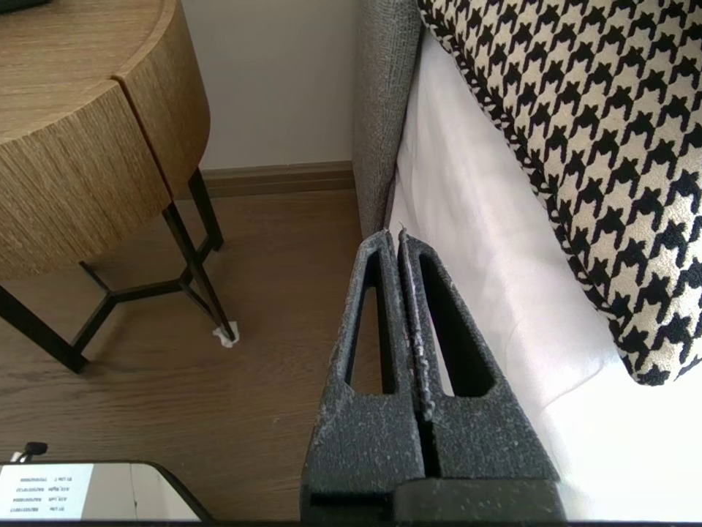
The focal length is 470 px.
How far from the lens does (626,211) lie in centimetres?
22.5

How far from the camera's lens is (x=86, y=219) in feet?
1.440

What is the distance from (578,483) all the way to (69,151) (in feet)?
1.428

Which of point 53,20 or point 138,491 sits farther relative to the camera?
point 138,491

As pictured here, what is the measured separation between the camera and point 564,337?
297 mm

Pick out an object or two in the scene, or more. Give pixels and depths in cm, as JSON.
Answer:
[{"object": "bed", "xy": [480, 241], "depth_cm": 36.5}, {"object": "table", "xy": [49, 176], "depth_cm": 38.2}]

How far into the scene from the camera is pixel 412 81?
0.518 m

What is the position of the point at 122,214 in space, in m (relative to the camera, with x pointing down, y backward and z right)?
(-0.049, -0.469, -0.227)

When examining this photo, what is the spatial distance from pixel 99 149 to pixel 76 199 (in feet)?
0.164

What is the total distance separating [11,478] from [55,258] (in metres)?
0.326

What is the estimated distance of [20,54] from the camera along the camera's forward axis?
40.0 cm

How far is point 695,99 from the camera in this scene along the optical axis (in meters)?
0.217

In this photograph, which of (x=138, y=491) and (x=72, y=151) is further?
(x=138, y=491)

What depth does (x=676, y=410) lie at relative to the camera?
26.7 centimetres

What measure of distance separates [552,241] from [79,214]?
399 mm

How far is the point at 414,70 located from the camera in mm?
503

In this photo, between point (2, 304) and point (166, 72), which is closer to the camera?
point (166, 72)

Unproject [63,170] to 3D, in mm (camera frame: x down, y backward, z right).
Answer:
(-76, -388, -237)
